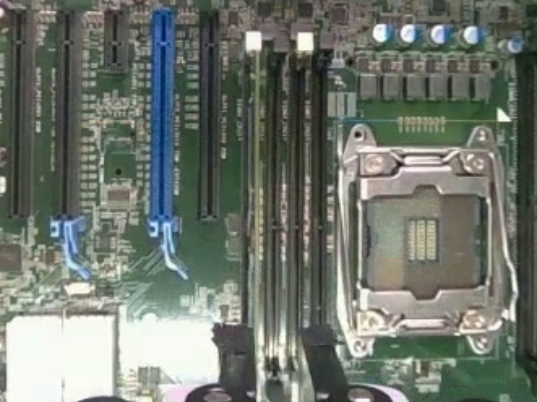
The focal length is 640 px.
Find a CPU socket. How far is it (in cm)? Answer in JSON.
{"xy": [425, 265], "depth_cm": 28.5}
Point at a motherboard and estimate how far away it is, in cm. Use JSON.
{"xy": [276, 125], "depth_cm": 28.5}
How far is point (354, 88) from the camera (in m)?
0.288
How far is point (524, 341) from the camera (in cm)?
28.7
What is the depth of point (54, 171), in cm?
27.7
